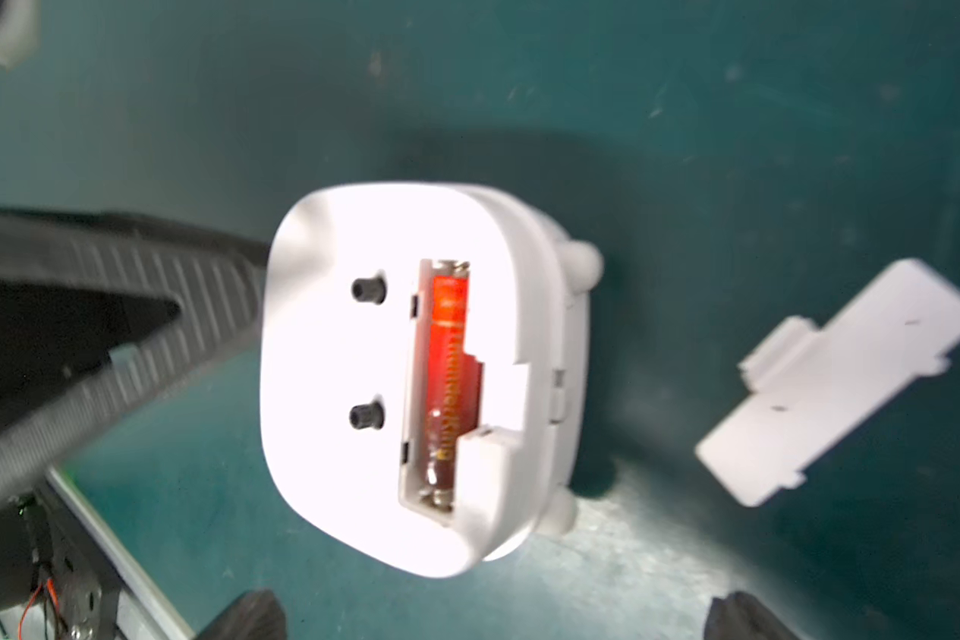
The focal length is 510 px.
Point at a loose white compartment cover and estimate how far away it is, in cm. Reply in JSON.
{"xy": [835, 385], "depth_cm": 11.3}
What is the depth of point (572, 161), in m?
0.144
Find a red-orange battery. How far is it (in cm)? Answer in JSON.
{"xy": [448, 362], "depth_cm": 12.0}
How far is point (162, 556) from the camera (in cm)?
27.0
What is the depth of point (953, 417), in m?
0.103
